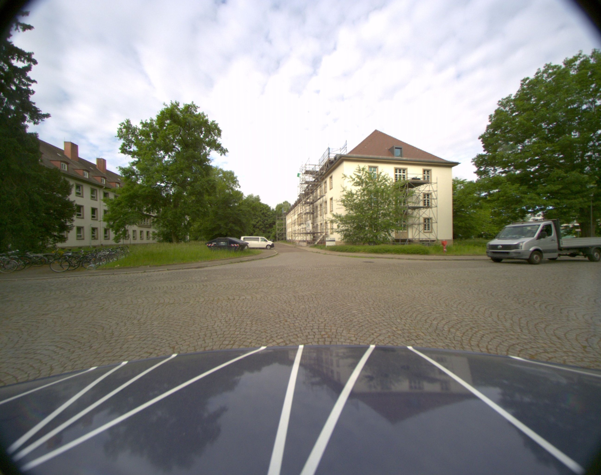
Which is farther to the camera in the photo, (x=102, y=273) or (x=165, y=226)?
(x=165, y=226)

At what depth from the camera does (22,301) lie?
20.0 ft

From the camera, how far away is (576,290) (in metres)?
6.56

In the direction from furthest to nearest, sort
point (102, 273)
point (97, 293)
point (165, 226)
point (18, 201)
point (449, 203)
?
point (165, 226)
point (449, 203)
point (18, 201)
point (102, 273)
point (97, 293)

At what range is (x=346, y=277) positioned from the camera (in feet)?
29.0

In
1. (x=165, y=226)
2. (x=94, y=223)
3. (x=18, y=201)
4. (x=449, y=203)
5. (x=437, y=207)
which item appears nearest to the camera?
(x=18, y=201)

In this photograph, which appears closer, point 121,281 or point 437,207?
point 121,281

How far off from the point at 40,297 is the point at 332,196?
30.3 m

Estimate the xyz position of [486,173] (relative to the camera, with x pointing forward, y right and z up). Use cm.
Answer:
(2615, 2286, 819)

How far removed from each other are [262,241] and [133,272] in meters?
21.0

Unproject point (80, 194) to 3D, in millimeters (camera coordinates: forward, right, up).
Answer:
(35058, -36816, 7560)

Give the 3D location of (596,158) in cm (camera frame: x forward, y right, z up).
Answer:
(1876, 2621, 717)

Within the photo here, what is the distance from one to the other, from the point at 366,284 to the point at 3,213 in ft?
80.9

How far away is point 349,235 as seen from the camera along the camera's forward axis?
76.5 ft

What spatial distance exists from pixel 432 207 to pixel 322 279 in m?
24.3

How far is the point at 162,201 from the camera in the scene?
30365mm

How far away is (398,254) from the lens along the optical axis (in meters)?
17.9

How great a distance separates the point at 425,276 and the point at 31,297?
13907 mm

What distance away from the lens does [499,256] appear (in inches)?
469

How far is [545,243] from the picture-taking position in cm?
1095

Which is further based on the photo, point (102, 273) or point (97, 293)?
point (102, 273)

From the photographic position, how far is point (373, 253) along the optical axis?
752 inches

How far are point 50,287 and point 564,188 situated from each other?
35.3 m
